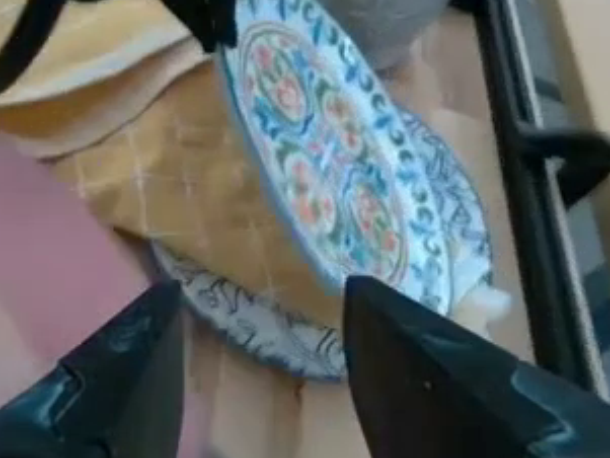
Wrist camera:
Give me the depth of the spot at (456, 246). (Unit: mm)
400 mm

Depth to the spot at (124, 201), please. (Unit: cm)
32.4 cm

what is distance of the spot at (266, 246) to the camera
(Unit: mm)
348 mm

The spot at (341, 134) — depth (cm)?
37.6 cm

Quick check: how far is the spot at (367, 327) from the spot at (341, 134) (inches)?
11.4 in

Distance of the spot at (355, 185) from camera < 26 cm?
nope

